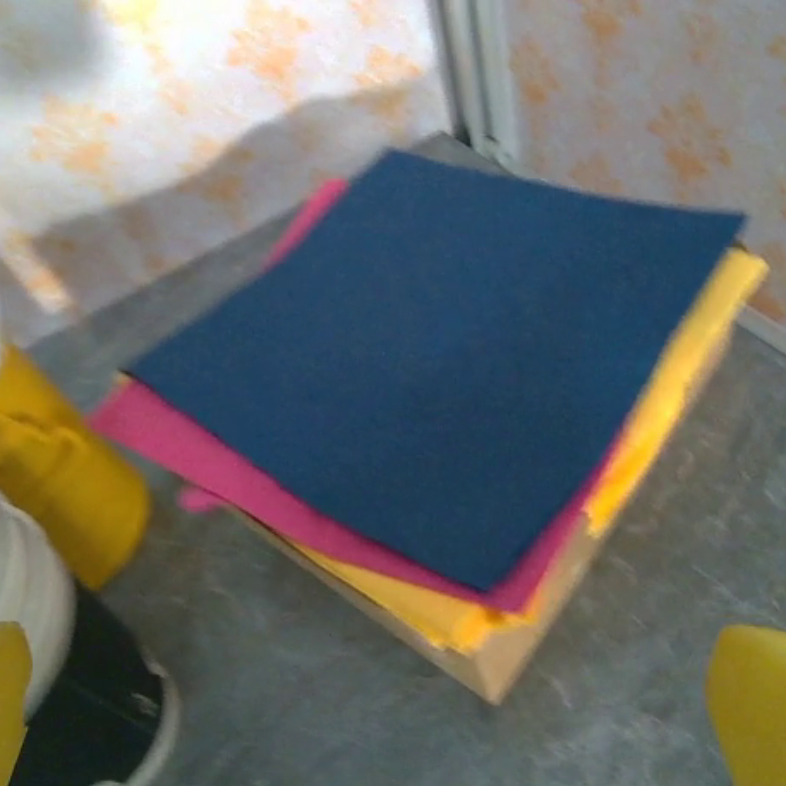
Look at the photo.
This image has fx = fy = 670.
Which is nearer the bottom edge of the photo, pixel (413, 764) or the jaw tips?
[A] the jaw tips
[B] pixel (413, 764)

[B] pixel (413, 764)

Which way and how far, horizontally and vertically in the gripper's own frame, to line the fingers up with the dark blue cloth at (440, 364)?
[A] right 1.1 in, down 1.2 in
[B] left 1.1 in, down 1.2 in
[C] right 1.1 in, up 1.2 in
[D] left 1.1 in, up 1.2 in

[A] right 1.1 in, down 1.2 in

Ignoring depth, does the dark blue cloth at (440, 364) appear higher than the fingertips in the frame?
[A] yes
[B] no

[A] yes

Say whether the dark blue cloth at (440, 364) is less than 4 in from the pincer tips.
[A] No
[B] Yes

[A] No

